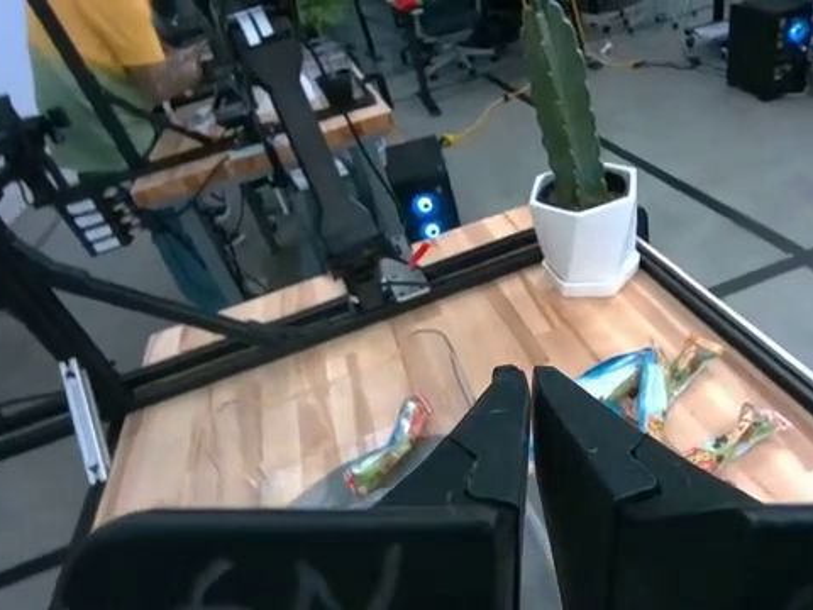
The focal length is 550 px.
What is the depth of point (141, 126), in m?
1.694
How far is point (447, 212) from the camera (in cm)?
219.5
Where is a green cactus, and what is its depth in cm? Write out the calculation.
Pixel: (554, 65)
Edges: (535, 109), (590, 98)
Size in pixels = √((590 − 535)² + (109 − 98)²) = 56 px
Real size ≈ 6.3 cm
Distance = focal length × real size ÷ size in pixels = 550 × 6.3 ÷ 56 = 61.9 cm
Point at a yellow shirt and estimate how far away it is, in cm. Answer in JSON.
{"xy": [129, 34], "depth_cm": 159.7}
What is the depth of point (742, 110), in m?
3.193
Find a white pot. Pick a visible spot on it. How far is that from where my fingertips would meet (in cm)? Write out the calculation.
Where the fingertips would meet: at (539, 394), depth ≈ 10.9 cm
White pot: at (585, 238), depth ≈ 67.6 cm
Ahead = object depth − fingertip depth = 67.6 − 10.9 = 56.7 cm
Right of the fingertips ≈ 11.0 cm
Down from the fingertips ≈ -9.5 cm
Total distance = √(ahead² + right² + down²) = √(56.7² + 11.0² + (-9.5)²) = 58.5 cm
